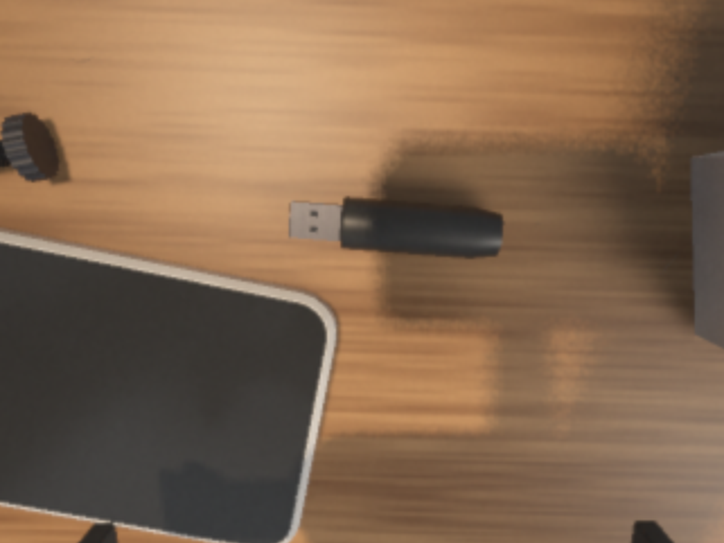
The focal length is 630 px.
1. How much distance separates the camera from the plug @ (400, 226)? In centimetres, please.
14.5 centimeters
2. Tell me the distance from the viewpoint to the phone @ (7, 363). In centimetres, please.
15.6 centimeters
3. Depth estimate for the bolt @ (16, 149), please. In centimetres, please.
14.3 centimeters
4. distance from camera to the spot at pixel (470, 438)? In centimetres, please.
16.6 centimeters
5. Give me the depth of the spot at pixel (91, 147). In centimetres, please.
15.7 centimeters
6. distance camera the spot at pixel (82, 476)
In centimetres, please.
16.1 centimeters
